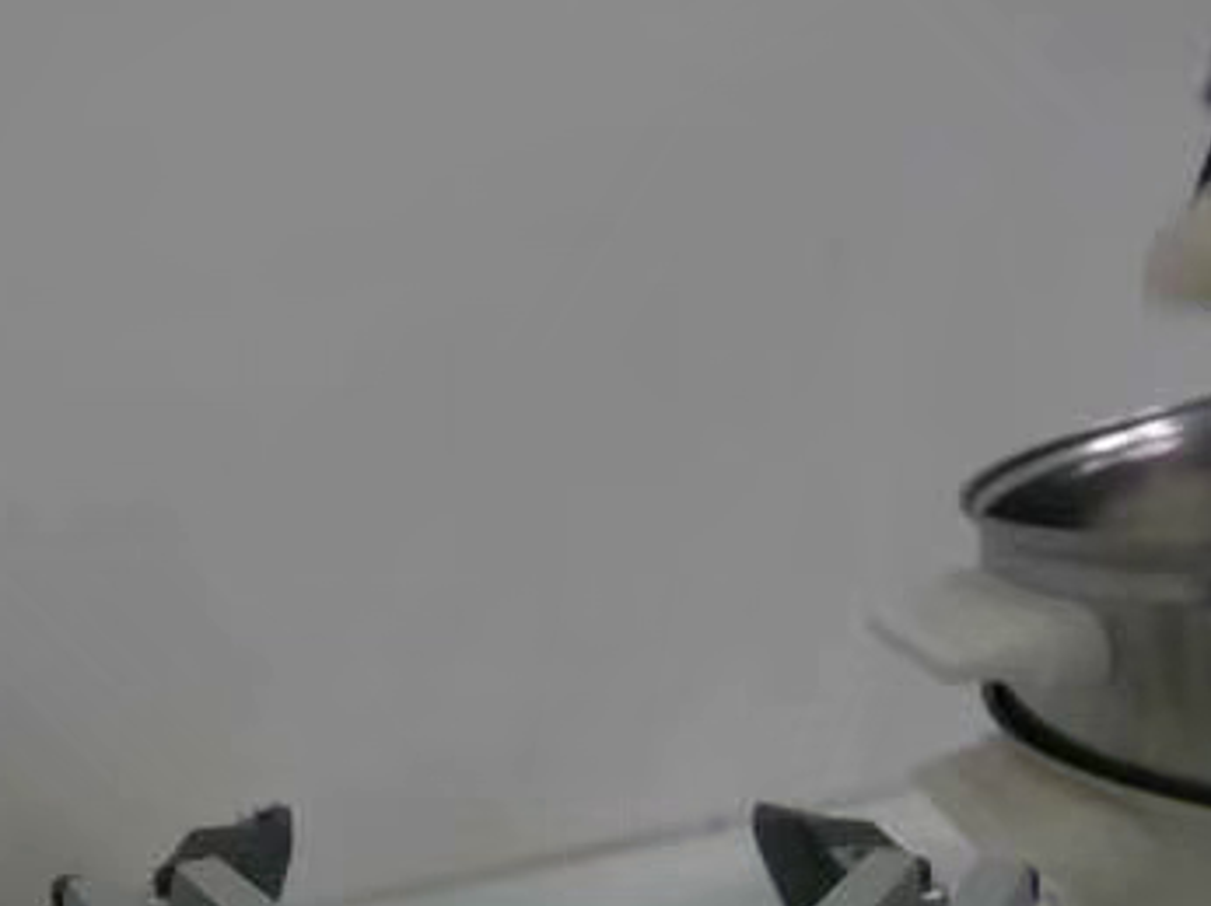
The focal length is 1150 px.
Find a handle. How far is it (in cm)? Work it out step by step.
Pixel: (988, 631)
Edges: (872, 624), (1103, 633)
Size in pixels = √((1103 − 872)² + (633 − 624)²) = 231 px
True size ≈ 7.3 cm
Depth = focal length × true size / size in pixels = 1150 × 7.3 / 231 = 36.3 cm
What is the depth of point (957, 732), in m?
0.697
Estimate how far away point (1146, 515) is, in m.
0.470
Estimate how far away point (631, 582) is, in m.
0.695
